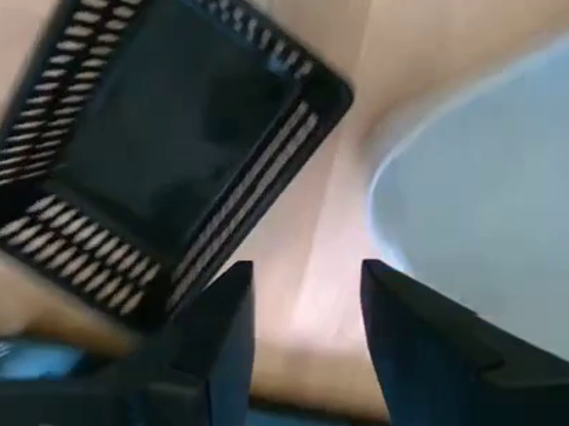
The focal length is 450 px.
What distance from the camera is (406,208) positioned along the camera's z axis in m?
0.247

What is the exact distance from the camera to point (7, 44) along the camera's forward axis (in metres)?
0.213

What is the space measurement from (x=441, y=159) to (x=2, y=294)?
0.888 feet

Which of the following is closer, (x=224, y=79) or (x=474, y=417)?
(x=474, y=417)

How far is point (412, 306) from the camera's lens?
83 mm

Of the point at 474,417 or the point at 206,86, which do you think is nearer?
the point at 474,417

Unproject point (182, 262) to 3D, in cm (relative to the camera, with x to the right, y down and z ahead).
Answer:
(-5.8, 2.8, 25.2)

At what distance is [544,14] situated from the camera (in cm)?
21.2

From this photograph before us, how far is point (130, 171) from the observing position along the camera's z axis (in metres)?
0.232

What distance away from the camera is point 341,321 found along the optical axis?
0.273 meters

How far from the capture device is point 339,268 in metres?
0.260

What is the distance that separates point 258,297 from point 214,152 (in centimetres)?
9.2

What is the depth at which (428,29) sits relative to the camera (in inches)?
8.41

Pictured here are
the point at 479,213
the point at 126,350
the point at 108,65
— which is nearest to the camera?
the point at 126,350

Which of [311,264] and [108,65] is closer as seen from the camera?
[108,65]

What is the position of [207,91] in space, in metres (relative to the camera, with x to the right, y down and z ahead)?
(-0.038, -0.059, 0.216)

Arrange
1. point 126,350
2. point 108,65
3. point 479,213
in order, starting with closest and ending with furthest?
point 126,350 → point 108,65 → point 479,213

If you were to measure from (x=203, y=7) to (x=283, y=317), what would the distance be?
0.176 meters

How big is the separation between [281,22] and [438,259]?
15.4 centimetres

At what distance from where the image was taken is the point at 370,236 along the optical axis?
253 millimetres

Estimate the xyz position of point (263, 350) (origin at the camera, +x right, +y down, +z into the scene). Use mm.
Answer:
(-14, 87, 281)

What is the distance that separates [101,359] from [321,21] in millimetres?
192

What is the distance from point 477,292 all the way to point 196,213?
6.62 inches
